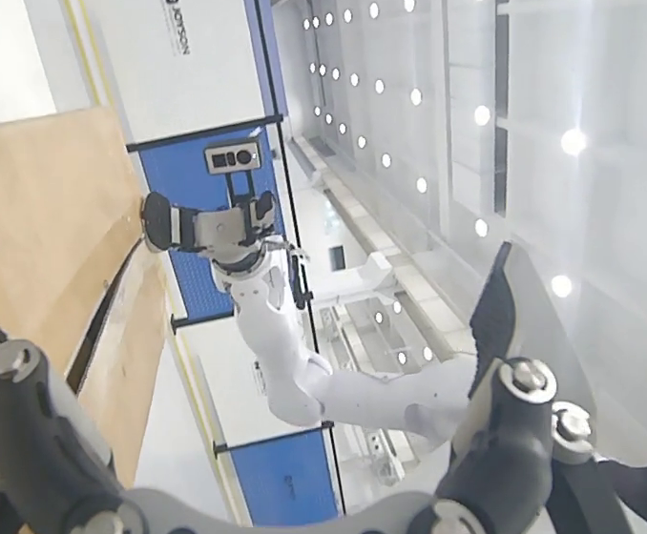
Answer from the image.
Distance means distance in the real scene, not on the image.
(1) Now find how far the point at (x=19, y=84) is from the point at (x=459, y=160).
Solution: 6.38 meters.
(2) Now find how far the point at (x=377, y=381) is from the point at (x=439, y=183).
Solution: 6.53 meters.
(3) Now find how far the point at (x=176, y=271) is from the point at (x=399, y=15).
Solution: 5.34 meters.
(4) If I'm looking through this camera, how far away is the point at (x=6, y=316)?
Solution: 0.17 meters.
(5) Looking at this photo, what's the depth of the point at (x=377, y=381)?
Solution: 0.70 meters.
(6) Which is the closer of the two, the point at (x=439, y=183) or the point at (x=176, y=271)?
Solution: The point at (x=176, y=271).
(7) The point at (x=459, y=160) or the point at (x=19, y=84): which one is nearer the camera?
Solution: The point at (x=19, y=84).
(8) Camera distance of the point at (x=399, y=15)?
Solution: 6.47 meters.
